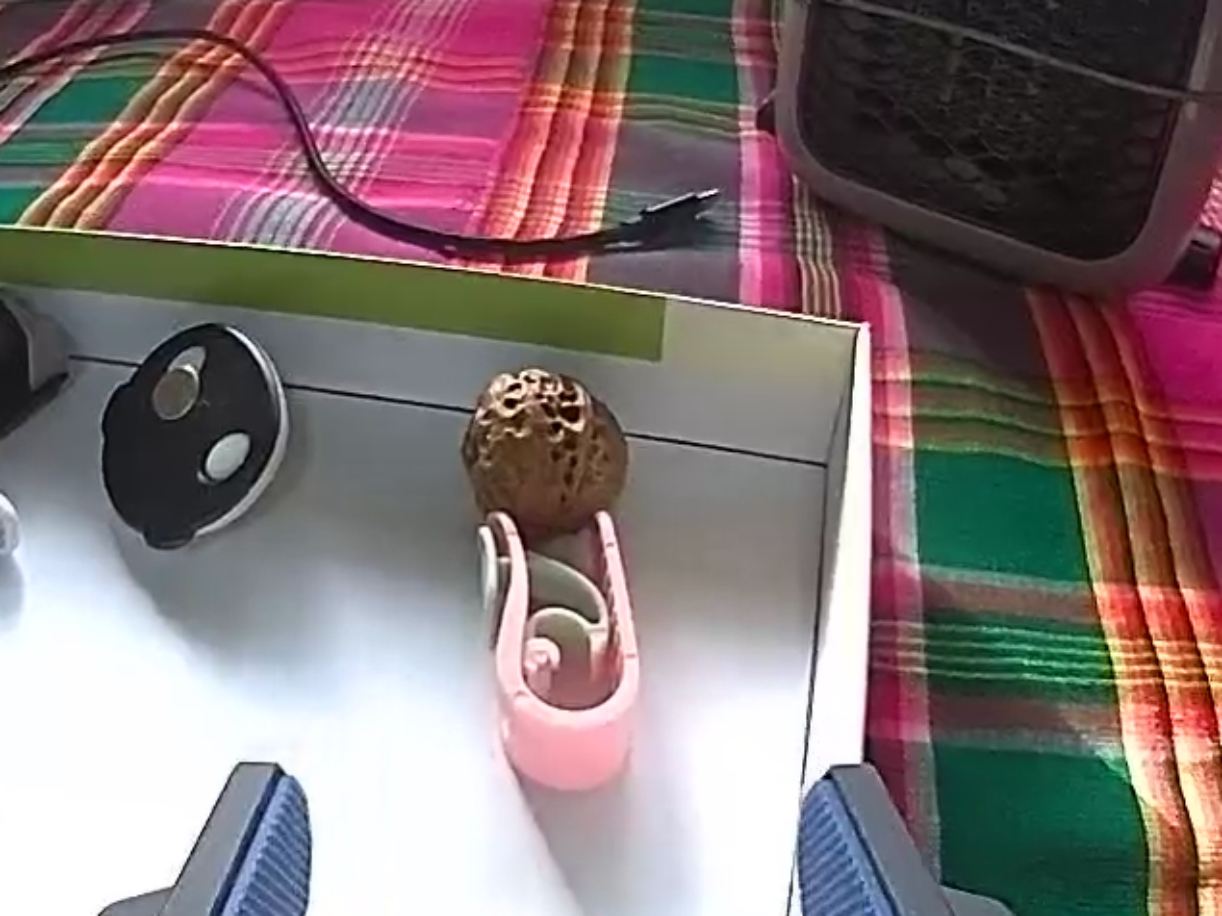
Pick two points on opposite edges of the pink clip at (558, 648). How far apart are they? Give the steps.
Actual size ≈ 2.2 cm
Edges: (494, 656), (635, 639)
Apparent size = √((635 − 494)² + (656 − 639)²) = 142 px
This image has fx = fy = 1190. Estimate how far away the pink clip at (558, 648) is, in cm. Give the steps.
Depth = focal length × actual size ÷ apparent size = 1190 × 2.2 ÷ 142 = 18.4 cm
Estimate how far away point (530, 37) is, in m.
0.394
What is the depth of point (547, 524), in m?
0.202
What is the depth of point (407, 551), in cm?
21.6
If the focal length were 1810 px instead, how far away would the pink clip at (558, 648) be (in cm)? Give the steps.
Depth = focal length × actual size ÷ apparent size = 1810 × 2.2 ÷ 142 = 28.0 cm
